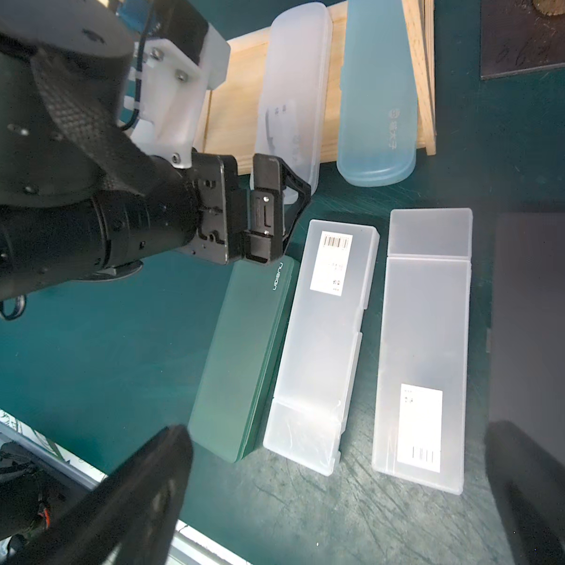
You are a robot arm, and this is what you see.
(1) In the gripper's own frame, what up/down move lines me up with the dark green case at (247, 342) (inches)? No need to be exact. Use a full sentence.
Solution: The gripper's vertical error to the dark green case at (247, 342), expressed in its own frame, is 5 inches down.
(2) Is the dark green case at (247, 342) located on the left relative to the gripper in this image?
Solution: yes
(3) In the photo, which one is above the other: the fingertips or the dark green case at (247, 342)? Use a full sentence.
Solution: In the photo, the dark green case at (247, 342) is above the fingertips.
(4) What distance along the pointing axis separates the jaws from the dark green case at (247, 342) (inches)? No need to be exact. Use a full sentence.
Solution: Counting only the direction the gripper points, the dark green case at (247, 342) is ahead of the jaw tips by 8 inches.
